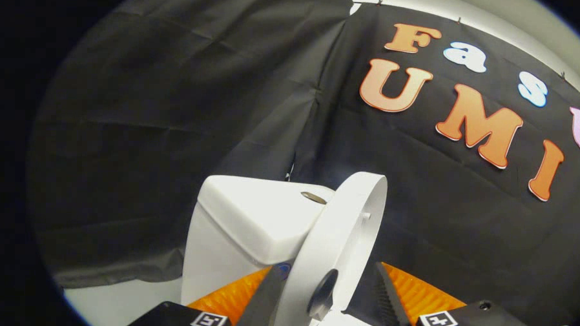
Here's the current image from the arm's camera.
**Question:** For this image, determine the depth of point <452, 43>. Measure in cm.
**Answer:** 80.4

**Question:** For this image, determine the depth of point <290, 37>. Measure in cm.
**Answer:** 94.5

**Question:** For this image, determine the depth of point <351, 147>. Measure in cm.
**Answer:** 117.7

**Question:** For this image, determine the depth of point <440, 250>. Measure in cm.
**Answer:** 75.3

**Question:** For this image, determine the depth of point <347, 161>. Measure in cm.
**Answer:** 118.0

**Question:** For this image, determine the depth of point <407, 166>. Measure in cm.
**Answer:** 95.0

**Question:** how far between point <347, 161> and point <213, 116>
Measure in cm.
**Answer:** 78.2

